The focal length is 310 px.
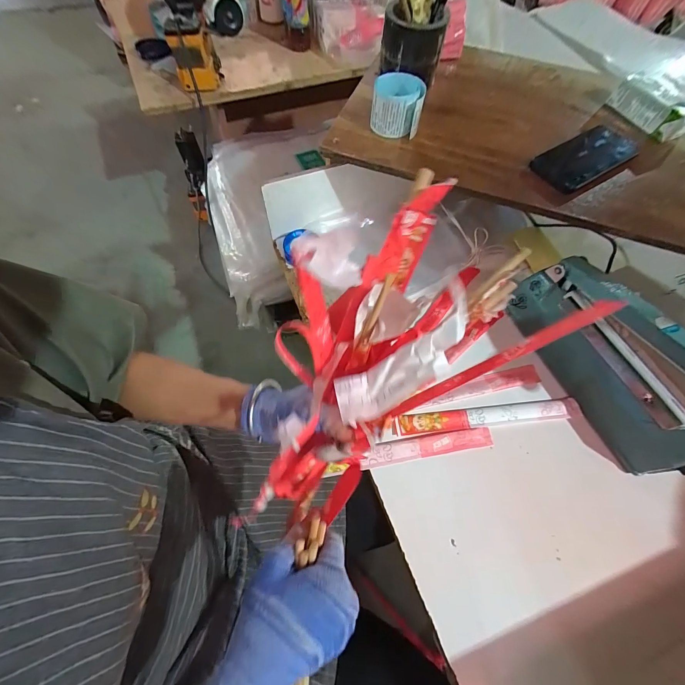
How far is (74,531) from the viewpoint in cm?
19.5

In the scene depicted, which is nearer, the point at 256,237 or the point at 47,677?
the point at 47,677

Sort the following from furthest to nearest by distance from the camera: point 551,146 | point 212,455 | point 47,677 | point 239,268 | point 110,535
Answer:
point 239,268
point 551,146
point 212,455
point 110,535
point 47,677

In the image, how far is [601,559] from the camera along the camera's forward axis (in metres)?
0.38

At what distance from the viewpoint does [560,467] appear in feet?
1.41

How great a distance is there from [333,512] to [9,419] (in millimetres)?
221

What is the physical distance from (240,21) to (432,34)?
1.869 ft

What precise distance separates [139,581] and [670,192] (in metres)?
0.80

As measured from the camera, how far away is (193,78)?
2.548 feet

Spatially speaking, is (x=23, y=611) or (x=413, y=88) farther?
(x=413, y=88)

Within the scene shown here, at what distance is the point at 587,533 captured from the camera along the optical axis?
395mm

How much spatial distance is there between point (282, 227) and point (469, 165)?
32.1 centimetres

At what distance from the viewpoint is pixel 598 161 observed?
461mm

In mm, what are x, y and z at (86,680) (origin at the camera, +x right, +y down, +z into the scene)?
(-153, 202, 184)

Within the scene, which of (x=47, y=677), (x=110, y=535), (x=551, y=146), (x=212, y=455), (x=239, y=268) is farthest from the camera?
(x=239, y=268)

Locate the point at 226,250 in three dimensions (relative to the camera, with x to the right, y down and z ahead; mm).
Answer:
(-279, -220, 740)

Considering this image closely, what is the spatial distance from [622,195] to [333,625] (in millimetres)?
634

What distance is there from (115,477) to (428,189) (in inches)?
12.39

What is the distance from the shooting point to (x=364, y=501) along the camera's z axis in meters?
0.42

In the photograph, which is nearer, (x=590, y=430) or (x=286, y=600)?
(x=286, y=600)

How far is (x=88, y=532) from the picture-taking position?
7.98 inches

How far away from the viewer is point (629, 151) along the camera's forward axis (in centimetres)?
47.8

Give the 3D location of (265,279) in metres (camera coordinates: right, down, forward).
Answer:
(-0.178, -0.146, 0.710)
